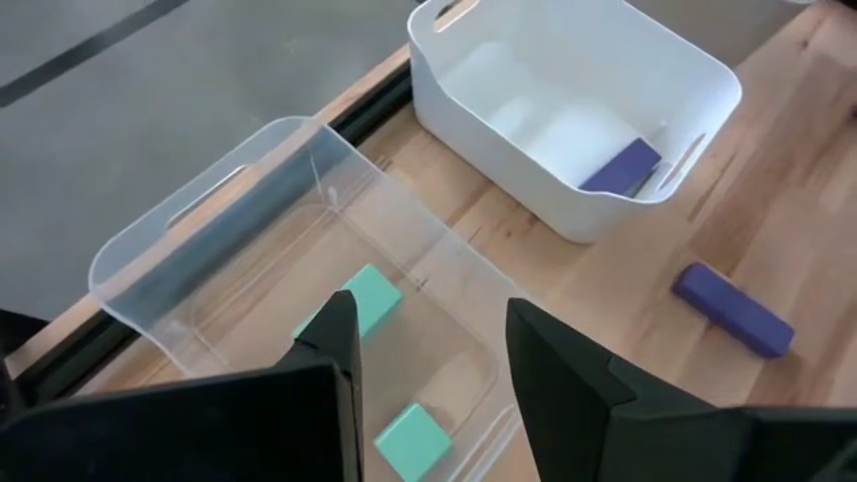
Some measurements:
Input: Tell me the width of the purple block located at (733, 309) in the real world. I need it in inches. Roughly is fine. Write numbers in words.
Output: one inch
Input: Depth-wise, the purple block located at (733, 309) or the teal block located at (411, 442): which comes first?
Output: the teal block
